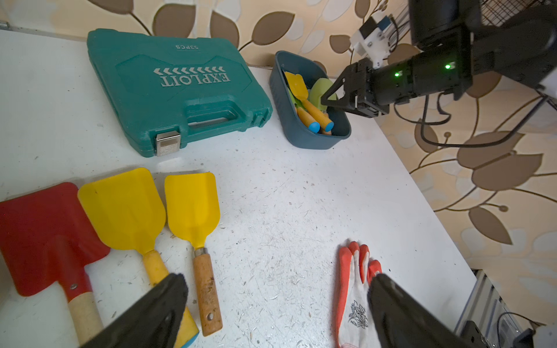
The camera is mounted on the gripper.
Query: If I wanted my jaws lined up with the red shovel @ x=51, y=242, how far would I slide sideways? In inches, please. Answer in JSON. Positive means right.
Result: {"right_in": -9.3}
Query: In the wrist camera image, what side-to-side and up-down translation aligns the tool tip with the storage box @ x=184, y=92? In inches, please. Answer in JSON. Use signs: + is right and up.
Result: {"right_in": -5.7, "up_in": 2.2}
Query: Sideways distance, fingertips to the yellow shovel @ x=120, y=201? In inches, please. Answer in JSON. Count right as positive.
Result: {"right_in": -7.7}
